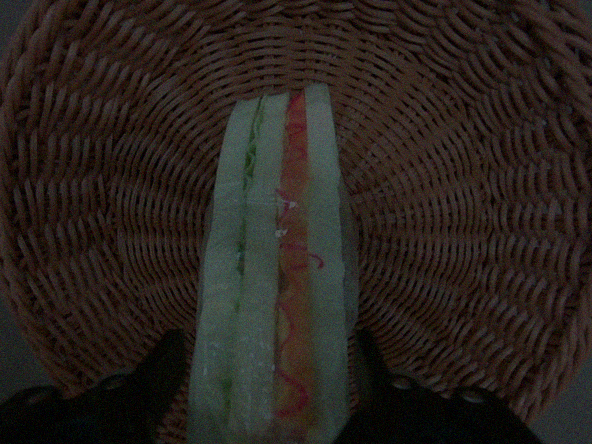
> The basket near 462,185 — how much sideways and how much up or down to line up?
Slide 10.0 centimetres right and 6.9 centimetres up.
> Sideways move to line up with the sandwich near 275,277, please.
From here, 0.4 centimetres right.
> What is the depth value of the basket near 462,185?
Maybe 19.0 centimetres.
